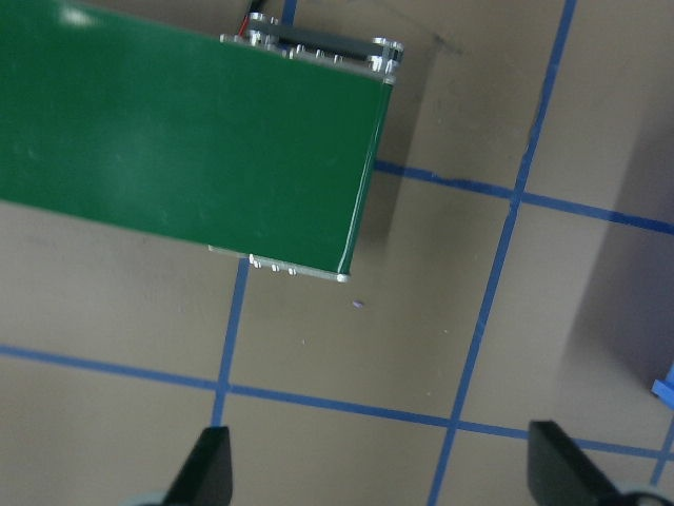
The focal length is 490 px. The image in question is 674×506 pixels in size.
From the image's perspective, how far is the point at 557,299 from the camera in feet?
1.589

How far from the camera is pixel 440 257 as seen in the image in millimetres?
469

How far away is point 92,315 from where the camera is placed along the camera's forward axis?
0.461 metres

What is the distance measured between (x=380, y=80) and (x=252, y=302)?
0.234 metres

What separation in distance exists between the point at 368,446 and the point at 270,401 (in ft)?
0.374

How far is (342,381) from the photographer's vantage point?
1.611 ft

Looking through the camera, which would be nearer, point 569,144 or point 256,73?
point 256,73

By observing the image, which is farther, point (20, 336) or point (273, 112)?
point (20, 336)

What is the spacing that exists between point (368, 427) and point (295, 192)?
268 mm

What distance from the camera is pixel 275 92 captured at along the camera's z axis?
361 millimetres

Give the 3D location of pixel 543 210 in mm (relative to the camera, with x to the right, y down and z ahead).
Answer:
(193, -40, 464)

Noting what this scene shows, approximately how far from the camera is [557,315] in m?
0.488

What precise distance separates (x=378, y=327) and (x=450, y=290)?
0.259 feet

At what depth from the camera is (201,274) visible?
459 millimetres

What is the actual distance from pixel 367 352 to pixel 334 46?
283 mm

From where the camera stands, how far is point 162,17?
1.338ft

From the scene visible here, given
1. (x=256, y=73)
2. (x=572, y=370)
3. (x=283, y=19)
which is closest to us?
(x=256, y=73)

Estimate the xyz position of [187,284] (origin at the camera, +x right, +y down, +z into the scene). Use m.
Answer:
(-0.145, 0.030, 0.460)

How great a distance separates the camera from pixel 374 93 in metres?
0.365

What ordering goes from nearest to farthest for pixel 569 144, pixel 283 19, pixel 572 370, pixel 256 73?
pixel 256 73 → pixel 283 19 → pixel 569 144 → pixel 572 370

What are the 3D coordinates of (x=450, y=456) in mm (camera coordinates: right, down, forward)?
(116, 217, 517)

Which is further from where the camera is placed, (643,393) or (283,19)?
(643,393)

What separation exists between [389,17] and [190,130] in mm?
198
